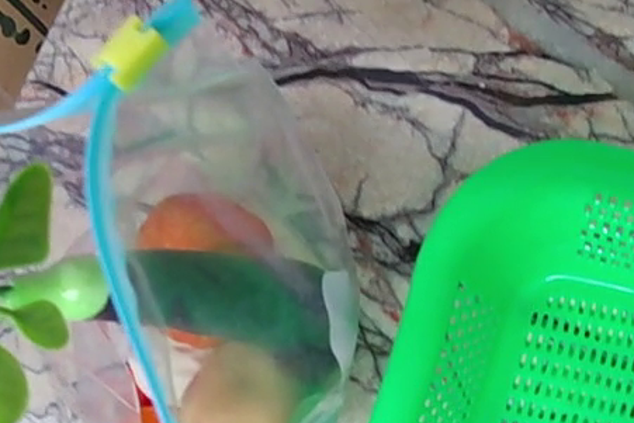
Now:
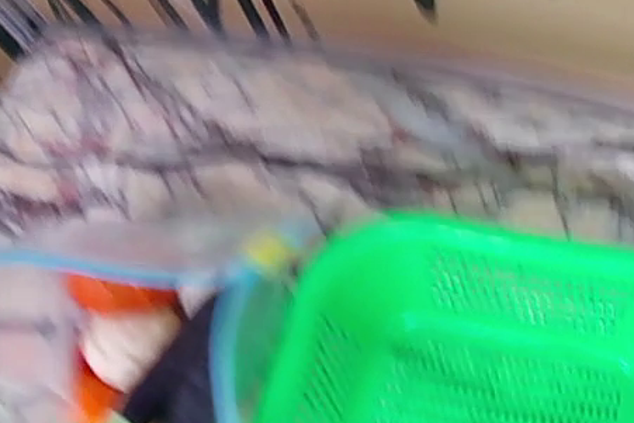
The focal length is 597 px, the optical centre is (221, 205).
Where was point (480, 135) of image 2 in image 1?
[614, 49]
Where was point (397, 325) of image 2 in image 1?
[533, 283]
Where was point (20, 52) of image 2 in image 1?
out of view
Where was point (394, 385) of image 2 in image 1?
[529, 359]
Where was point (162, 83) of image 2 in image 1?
out of view
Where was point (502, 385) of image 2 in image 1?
out of view
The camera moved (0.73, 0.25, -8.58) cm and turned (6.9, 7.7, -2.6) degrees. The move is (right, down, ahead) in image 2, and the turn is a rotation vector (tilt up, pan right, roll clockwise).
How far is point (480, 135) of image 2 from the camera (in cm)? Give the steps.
In image 1: (614, 49)
Lens distortion: too large to triangulate
Estimated depth ≈ 39.9 cm
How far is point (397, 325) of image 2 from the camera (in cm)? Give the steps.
In image 1: (533, 283)
Lens distortion: too large to triangulate
Estimated depth ≈ 37.6 cm
